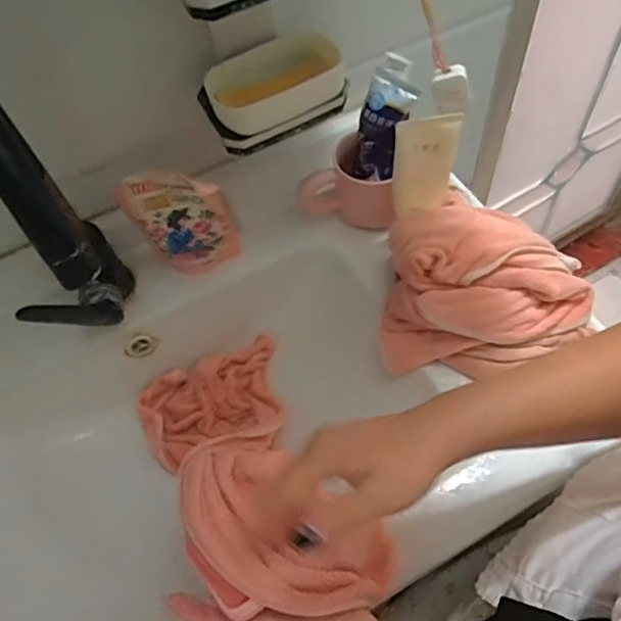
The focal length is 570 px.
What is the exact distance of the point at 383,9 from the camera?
57.4 cm

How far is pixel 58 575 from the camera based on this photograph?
549 mm

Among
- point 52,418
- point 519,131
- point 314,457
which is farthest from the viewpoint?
point 519,131

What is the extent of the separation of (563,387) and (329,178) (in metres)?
0.35

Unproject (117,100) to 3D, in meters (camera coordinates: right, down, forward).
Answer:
(-0.185, -0.201, 0.549)

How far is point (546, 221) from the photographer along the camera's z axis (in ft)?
4.78

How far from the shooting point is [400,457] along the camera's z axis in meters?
0.33

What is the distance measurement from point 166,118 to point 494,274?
0.35 m

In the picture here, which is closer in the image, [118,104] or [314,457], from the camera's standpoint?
[314,457]

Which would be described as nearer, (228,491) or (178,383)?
(228,491)

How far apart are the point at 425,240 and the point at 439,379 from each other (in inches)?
5.46

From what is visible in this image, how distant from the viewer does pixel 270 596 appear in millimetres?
365

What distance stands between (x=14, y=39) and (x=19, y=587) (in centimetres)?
49.6

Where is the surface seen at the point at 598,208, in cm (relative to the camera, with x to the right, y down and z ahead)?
(70.8, -25.0, 141.2)

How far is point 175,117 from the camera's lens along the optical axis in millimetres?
562

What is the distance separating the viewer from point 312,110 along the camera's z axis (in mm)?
526

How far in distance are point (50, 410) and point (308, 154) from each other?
40.5 centimetres

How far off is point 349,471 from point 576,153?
1.02 m

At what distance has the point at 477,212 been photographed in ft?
1.76

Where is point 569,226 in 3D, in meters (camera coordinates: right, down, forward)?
(0.657, -0.214, 1.454)

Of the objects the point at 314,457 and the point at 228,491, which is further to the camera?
the point at 228,491

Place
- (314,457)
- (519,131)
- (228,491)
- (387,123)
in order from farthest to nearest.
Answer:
(519,131)
(387,123)
(228,491)
(314,457)

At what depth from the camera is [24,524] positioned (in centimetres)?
56.1
